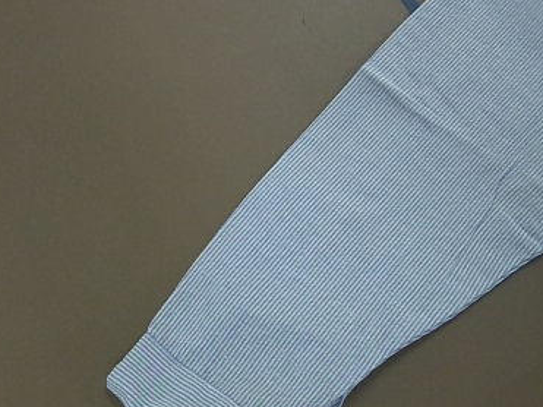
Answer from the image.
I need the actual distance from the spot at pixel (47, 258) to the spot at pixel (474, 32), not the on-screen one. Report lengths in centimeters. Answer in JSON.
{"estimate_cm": 34.9}
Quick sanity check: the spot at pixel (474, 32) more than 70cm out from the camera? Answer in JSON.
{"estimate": false}
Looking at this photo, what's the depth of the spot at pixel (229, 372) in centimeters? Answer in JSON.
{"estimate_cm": 41.9}
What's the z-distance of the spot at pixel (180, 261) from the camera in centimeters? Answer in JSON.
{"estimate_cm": 44.4}
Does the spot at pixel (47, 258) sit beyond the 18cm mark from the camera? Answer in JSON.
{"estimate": true}
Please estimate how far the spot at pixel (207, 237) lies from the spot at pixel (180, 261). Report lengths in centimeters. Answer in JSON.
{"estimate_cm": 2.4}
